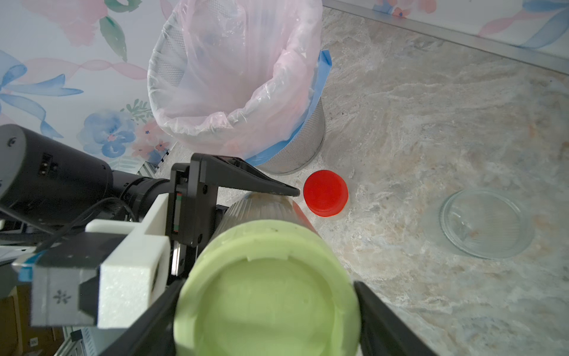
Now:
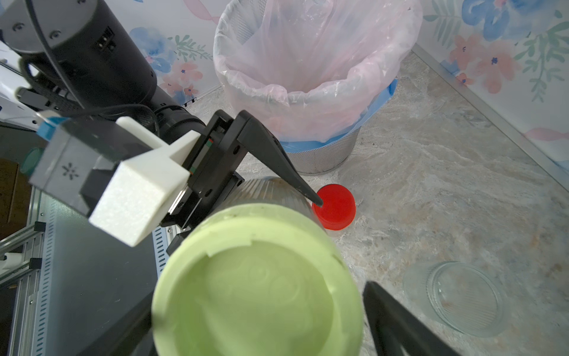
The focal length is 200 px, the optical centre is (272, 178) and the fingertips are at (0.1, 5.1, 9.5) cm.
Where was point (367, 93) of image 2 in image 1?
[299, 79]
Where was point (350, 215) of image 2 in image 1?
[343, 193]
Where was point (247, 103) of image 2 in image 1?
[198, 141]
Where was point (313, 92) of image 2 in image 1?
[248, 104]
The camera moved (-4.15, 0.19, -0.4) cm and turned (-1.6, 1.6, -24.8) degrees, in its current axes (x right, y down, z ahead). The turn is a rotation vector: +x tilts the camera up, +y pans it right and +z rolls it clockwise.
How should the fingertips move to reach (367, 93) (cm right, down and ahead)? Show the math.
Match in image 1: (299, 79)
Lens distortion: small, but non-square pixels can throw off triangulation
Estimated depth ~ 21.9 cm
Right of the camera ~ 10.5 cm
Down from the camera ~ -8.7 cm
From the fingertips = (right, down, depth) - fingertips = (10.5, -8.7, 21.9) - (0.1, 5.1, 9.5) = (10.4, -13.8, 12.4) cm
Would closing now pinch that exact spot? no
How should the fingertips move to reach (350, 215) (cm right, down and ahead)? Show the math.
Match in image 1: (343, 193)
Lens distortion: small
With the camera's turn undone = (343, 193) rotated by (1.6, -1.6, 24.8) degrees = (325, 214)
Disparity in x = 325 - 350 = -25 px
Pixels from centre = 325 - 272 = 53 px
Depth = (focal length * move right - pixels from centre * move ahead) / disparity = (200 * (-4.15) - 53 * (-0.4)) / (-25) = (-830 - (-21.2)) / (-25) = -808.8 / (-25) = 32.4 cm
Right of the camera ~ 12.8 cm
Down from the camera ~ 5.7 cm
From the fingertips = (right, down, depth) - fingertips = (12.8, 5.7, 32.4) - (0.1, 5.1, 9.5) = (12.7, 0.6, 22.9) cm
Would closing now pinch that exact spot? no
